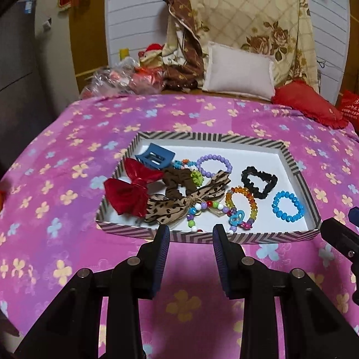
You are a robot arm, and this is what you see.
Estimate, in the real 3D scene, the distance from the red bow located at 130,190 to the striped-rim white tray located at 247,237.
[1] 81 mm [2] 163 mm
=> 2
Which sits in front relative to the camera, the red bow located at 130,190 or the red cushion located at 306,103?
[1] the red cushion [2] the red bow
=> 2
Can you tell how far the plastic bag located at 125,78 is from the camera?
[1] 796 mm [2] 420 mm
=> 1
Which is at less depth: the striped-rim white tray located at 247,237 or the leopard bow located at 175,203?
[1] the leopard bow [2] the striped-rim white tray
=> 2
Roughly how much farther back than the black scrunchie located at 259,180 is the spot at pixel 96,149?
[1] 253 mm [2] 100 mm [3] 159 mm
=> 2
Along the viewing direction, how far away is the spot at pixel 140,113?
[1] 534 mm [2] 253 mm
=> 1
Can you tell if the white pillow located at 237,70 is closer to the camera than the spot at pixel 294,124?
[1] Yes [2] No
=> 2
